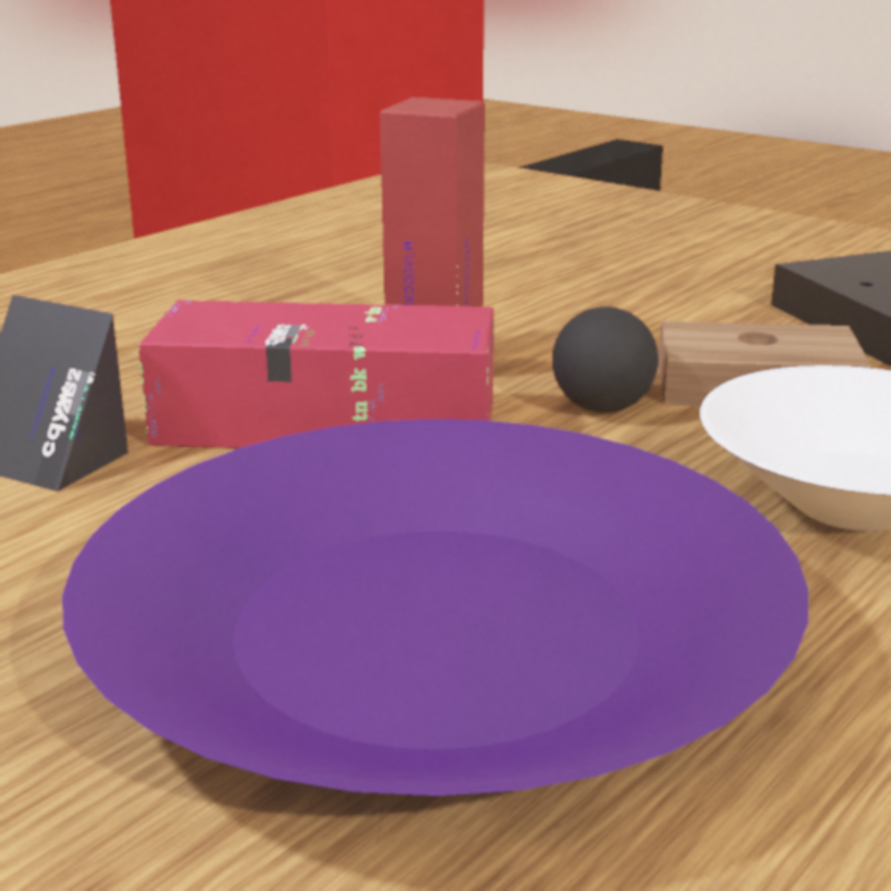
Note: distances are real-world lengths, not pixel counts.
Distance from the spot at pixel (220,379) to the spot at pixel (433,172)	11.5 cm
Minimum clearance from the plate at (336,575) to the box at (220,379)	2.3 cm
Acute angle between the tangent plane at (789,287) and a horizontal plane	90 deg
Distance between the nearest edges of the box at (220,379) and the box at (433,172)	2.2 cm
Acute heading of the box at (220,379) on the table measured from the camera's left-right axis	5 deg
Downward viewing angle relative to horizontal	24 deg
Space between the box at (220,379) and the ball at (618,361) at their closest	2.2 cm
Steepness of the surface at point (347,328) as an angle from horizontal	0 deg
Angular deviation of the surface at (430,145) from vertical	0 deg
